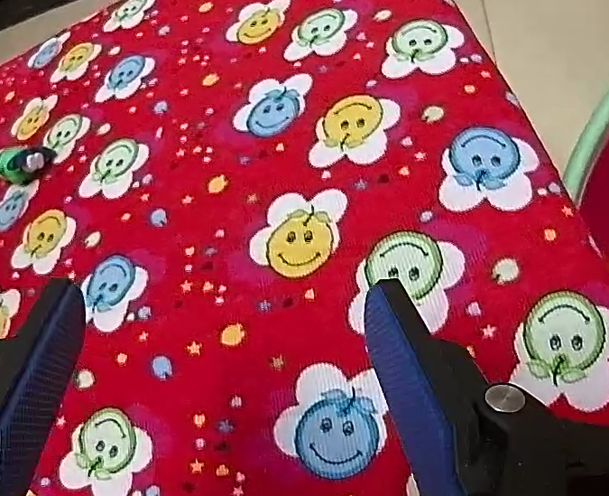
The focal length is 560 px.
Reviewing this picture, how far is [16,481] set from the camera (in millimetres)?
71

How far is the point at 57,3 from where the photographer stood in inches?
66.15

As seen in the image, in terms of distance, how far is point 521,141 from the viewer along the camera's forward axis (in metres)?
0.193

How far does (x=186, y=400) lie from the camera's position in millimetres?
188

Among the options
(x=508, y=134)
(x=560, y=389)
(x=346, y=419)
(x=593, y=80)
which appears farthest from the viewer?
(x=593, y=80)

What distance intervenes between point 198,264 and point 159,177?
0.057 meters

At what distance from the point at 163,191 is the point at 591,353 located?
18.7 cm

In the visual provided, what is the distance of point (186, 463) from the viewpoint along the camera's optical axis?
0.577ft

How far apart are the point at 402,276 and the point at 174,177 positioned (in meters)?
0.120

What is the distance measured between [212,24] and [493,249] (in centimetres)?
21.6

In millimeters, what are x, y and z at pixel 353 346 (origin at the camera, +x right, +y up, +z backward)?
(16, -32, -178)

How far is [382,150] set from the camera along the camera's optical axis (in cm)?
21.0

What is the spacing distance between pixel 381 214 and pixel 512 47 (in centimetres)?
89.9

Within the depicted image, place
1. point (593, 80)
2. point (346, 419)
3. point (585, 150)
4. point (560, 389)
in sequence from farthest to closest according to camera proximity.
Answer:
point (593, 80), point (585, 150), point (346, 419), point (560, 389)

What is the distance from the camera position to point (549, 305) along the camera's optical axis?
0.160m

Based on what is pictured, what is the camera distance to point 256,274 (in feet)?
0.673

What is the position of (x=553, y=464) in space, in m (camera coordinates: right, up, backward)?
(0.035, -0.031, -0.069)

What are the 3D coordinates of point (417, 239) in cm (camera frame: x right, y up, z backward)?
(3.8, 0.2, -18.7)

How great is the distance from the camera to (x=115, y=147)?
0.896 feet

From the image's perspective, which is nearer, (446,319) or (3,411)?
(3,411)

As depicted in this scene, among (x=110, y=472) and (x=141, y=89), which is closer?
(x=110, y=472)

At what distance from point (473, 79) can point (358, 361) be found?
12.2cm

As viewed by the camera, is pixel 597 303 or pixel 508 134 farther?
pixel 508 134
